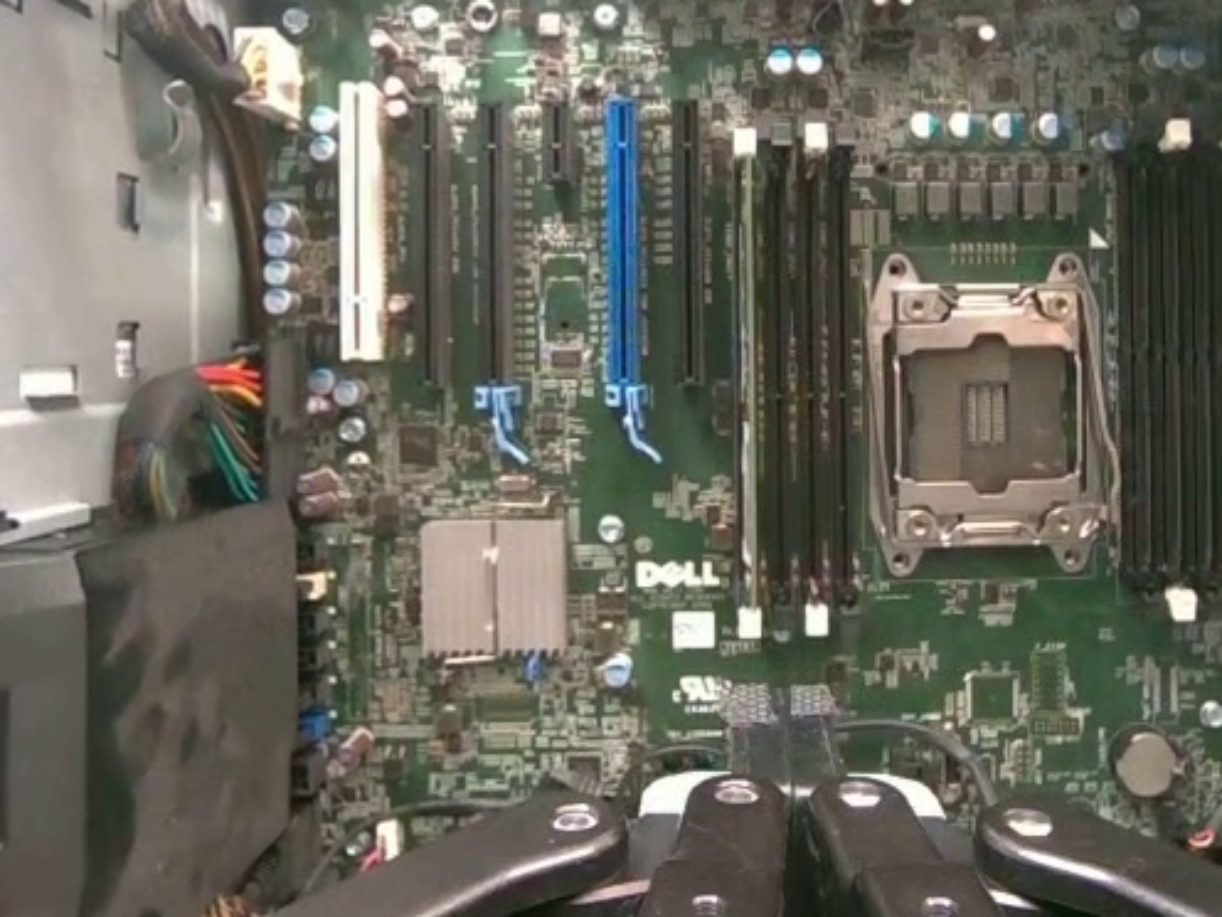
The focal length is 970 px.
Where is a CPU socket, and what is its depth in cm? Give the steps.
Pixel: (981, 422)
Edge pixels: (984, 285), (988, 547)
Size in the image = sqrt((988 - 984)^2 + (547 - 285)^2) = 262 px
Physical size: about 8.4 cm
Distance = focal length * physical size / size in the image = 970 * 8.4 / 262 = 31.1 cm
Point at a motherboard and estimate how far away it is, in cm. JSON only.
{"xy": [772, 324], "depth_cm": 31.5}
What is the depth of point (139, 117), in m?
0.26
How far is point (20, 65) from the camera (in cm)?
21.4
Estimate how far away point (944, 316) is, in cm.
31.3
